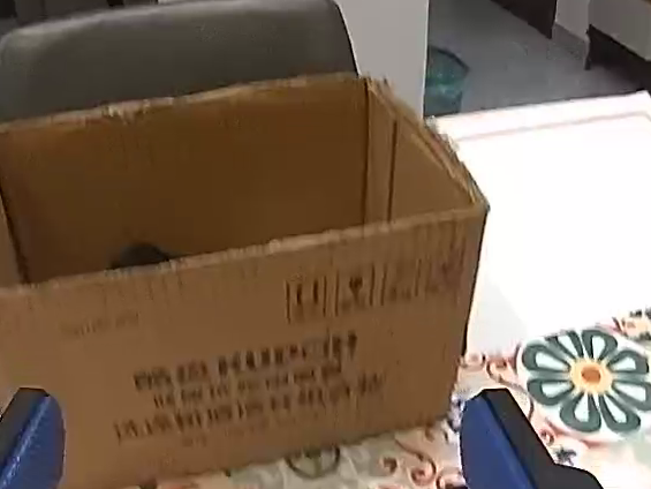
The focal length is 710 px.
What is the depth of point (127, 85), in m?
0.68
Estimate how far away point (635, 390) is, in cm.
38.6
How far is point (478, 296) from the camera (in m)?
0.47
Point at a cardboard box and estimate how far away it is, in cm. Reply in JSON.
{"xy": [266, 268], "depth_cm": 28.2}
